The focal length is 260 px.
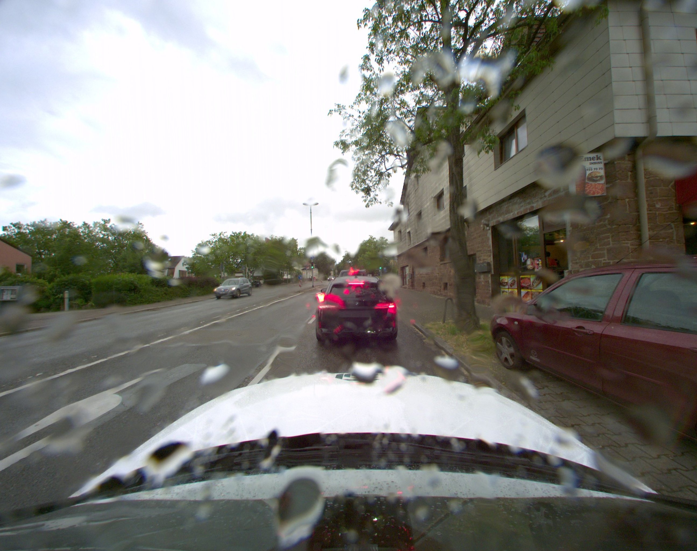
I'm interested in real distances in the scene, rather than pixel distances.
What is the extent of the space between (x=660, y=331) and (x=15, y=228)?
8131 centimetres

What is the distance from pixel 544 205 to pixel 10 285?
92.0 ft

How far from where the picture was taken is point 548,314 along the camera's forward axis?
305 cm

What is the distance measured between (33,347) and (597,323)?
35.8 ft

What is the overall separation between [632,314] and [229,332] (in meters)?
7.80

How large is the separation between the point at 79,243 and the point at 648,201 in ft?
177

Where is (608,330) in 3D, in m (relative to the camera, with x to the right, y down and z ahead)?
(2.28, 0.50, 2.33)

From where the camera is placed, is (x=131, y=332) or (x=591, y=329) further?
(x=131, y=332)

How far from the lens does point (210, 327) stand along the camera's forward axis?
793 cm

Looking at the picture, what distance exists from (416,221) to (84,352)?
17861 mm

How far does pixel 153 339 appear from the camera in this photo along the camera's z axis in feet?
21.2

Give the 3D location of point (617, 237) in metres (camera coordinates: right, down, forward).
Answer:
(5.35, -0.72, 5.29)

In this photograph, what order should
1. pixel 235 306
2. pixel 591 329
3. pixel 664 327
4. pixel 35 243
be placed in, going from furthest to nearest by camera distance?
pixel 35 243 → pixel 235 306 → pixel 591 329 → pixel 664 327

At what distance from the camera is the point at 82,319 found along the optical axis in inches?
457

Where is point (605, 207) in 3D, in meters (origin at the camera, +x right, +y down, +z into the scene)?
(5.32, -1.39, 5.51)

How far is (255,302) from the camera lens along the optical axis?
52.4 feet

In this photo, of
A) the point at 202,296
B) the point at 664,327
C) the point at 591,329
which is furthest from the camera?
the point at 202,296

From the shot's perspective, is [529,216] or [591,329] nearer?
[591,329]

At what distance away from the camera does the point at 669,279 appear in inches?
81.7

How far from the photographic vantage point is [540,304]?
3297mm

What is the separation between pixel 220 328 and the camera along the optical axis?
25.3 feet

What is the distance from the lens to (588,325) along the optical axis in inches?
99.2

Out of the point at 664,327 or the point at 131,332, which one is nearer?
the point at 664,327
